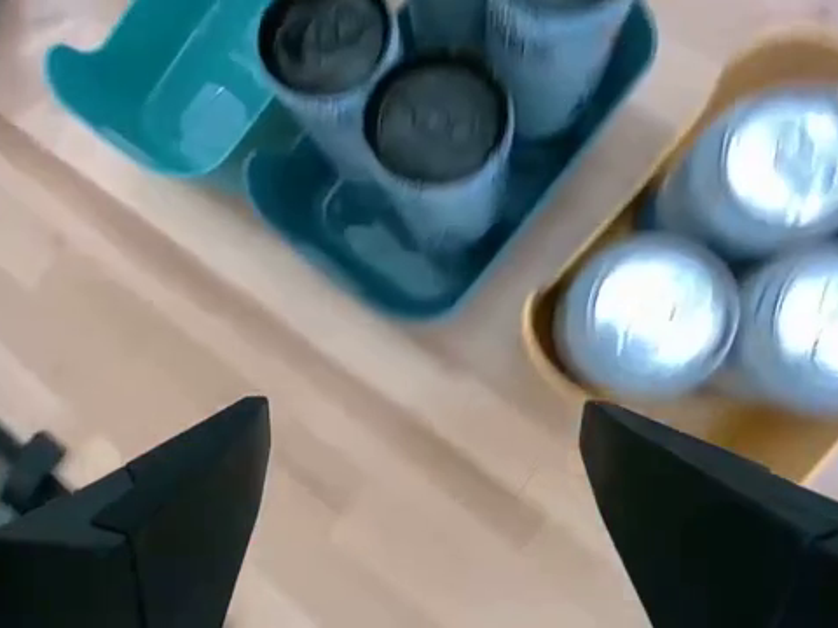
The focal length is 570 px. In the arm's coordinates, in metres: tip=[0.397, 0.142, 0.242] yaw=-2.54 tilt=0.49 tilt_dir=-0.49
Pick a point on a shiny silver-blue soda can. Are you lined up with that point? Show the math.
Shiny silver-blue soda can: at (549, 35)
Where the gripper would land: (487, 375)
Offset right in the picture ≈ 0.031 m
Offset up in the picture ≈ 0.132 m
Picture right, in the arm's axes = (cos(yaw), sin(yaw)) = (cos(-2.54), sin(-2.54)) = (-0.824, -0.566)
Picture up, in the arm's axes = (-sin(yaw), cos(yaw)) = (0.566, -0.824)
Move = offset right × picture right + offset up × picture up = 0.031 × (-0.824, -0.566) + 0.132 × (0.566, -0.824) = (0.049, -0.126) m
New position = tip + move = (0.397, 0.142) + (0.049, -0.126) = (0.446, 0.016) m
Length of the move = √(0.049² + (-0.126)²) = 0.135 m
Lined up (within 0.02 m)? 0.135 ≥ 0.02, so no
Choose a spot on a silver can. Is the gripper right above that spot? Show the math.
Silver can: at (648, 307)
Where the gripper would land: (487, 375)
Offset right in the picture ≈ 0.068 m
Offset up in the picture ≈ 0.031 m
Picture right, in the arm's axes = (cos(yaw), sin(yaw)) = (cos(-2.54), sin(-2.54)) = (-0.824, -0.566)
Picture up, in the arm's axes = (-sin(yaw), cos(yaw)) = (0.566, -0.824)
Move = offset right × picture right + offset up × picture up = 0.068 × (-0.824, -0.566) + 0.031 × (0.566, -0.824) = (-0.038, -0.064) m
New position = tip + move = (0.397, 0.142) + (-0.038, -0.064) = (0.359, 0.078) m
Length of the move = √((-0.038)² + (-0.064)²) = 0.074 m
Lined up (within 0.02 m)? 0.074 ≥ 0.02, so no
